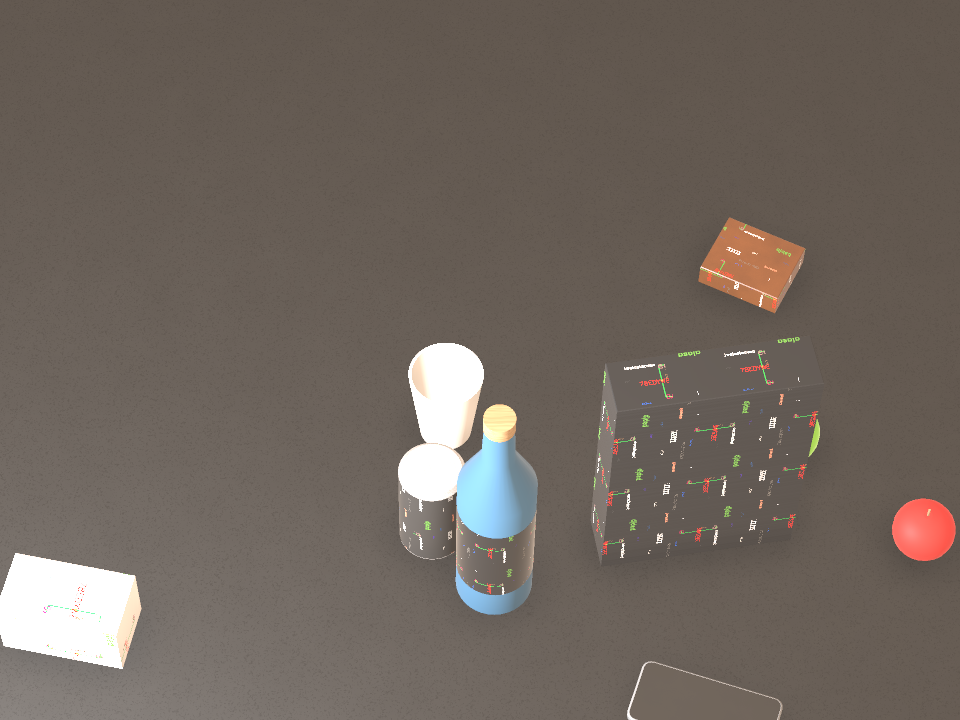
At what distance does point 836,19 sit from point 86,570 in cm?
110.4

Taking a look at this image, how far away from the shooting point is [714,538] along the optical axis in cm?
269.3

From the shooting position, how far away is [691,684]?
2622 mm

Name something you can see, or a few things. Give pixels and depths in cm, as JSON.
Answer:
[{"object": "box", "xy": [69, 610], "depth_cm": 259.0}, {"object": "cup", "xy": [446, 392], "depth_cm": 278.3}]

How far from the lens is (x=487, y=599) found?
264.6 cm

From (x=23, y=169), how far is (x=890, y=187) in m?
0.952

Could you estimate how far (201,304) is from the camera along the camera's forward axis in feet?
9.427

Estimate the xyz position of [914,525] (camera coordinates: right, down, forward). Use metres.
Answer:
(0.429, 0.163, 2.672)

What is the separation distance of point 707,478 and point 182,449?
553 millimetres

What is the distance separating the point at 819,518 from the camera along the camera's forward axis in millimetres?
2737

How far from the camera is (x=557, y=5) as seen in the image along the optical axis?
311.3 centimetres

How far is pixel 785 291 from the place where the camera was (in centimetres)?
288.3

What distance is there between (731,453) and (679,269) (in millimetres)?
394

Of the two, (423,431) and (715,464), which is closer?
(715,464)

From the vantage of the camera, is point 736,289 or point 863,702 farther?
point 736,289

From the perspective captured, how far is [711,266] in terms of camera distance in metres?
2.876

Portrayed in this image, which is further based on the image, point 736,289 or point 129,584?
point 736,289

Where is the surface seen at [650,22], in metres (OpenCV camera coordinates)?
(0.195, -0.387, 3.100)
